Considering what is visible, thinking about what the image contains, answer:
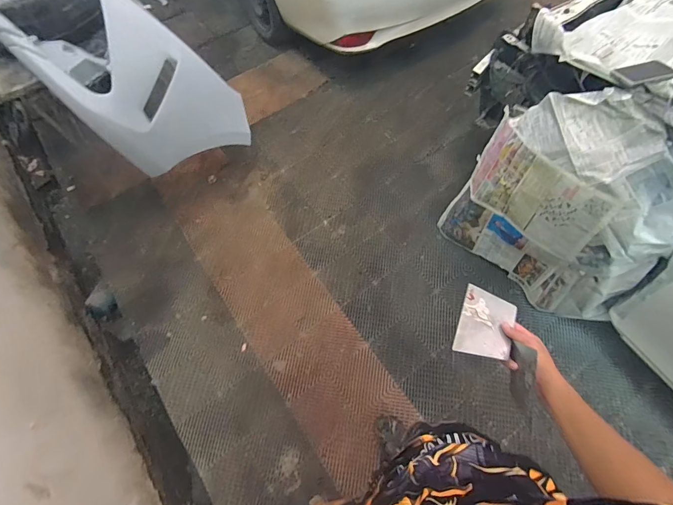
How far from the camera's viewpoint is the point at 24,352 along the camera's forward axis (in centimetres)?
106.2

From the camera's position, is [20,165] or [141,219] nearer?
[141,219]

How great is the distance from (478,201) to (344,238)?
2.108 ft

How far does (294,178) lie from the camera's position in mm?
1827

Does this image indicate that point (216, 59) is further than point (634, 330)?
Yes

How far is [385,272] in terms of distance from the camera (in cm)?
159.6

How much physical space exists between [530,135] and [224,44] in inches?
79.10

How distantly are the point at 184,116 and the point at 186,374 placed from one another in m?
1.02

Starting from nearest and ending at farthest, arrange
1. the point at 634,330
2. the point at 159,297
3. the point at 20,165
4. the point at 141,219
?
1. the point at 634,330
2. the point at 159,297
3. the point at 141,219
4. the point at 20,165

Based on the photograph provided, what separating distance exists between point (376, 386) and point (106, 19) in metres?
1.60

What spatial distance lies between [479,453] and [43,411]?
3.869 feet

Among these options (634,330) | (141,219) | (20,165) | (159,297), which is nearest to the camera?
(634,330)

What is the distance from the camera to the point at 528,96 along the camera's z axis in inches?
51.39

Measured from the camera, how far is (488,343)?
2.074 ft

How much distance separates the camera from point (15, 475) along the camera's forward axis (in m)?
0.85

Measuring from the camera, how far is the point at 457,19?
204.5 centimetres

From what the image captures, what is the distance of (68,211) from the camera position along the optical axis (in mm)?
1959

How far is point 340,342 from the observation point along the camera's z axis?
146.4cm

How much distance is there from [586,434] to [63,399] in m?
1.38

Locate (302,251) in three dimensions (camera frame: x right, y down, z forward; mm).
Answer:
(-161, -4, 1671)

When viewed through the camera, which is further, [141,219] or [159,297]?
[141,219]

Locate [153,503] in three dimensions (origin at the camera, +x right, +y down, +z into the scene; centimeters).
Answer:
(-62.2, 85.6, 120.4)

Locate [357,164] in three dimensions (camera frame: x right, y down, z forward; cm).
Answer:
(11.3, -47.4, 184.9)
